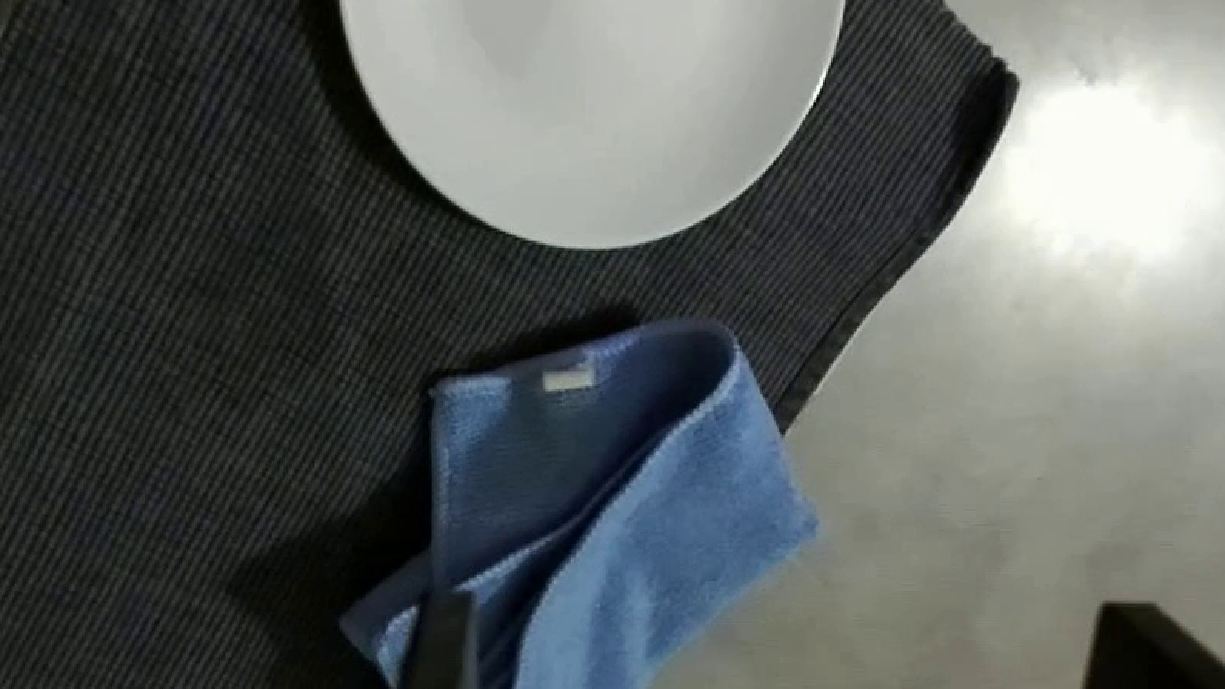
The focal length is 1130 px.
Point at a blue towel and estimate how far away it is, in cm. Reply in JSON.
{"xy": [619, 506], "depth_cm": 32.9}
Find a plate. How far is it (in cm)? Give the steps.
Pixel: (591, 79)
Edge pixels: (370, 99), (813, 99)
Size in the image = 813 - 370 = 443 px
Actual size: about 12.6 cm
Depth = focal length * actual size / size in the image = 1130 * 12.6 / 443 = 32.1 cm
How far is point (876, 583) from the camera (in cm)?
41.5
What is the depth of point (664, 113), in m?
0.322
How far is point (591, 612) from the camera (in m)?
0.346
